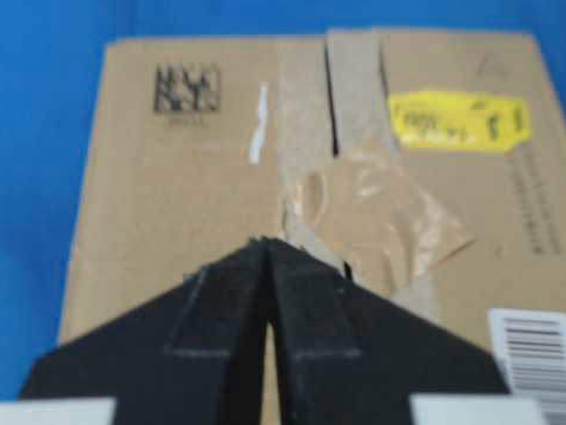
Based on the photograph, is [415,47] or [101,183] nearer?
[101,183]

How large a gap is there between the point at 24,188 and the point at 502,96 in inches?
11.49

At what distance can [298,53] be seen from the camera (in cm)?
36.4

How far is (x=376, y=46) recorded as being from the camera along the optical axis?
0.367m

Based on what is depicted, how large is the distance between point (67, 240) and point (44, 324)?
0.057 meters

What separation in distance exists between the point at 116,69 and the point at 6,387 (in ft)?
0.572

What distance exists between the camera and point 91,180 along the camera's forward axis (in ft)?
1.033

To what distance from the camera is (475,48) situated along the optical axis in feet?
1.216

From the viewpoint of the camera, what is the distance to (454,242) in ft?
0.976

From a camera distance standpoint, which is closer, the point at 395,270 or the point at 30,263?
the point at 395,270

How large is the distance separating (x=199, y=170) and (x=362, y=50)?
0.108m

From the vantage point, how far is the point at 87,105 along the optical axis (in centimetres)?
50.3

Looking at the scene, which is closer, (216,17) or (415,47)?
(415,47)

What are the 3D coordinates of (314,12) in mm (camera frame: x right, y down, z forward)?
(24, -156, 568)

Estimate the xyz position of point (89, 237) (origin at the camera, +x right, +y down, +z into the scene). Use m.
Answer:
(-0.079, 0.010, 0.296)

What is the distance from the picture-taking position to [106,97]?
34.6 cm

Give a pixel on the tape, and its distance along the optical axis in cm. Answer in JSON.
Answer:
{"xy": [383, 206], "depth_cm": 30.7}

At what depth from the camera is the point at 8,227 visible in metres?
0.438
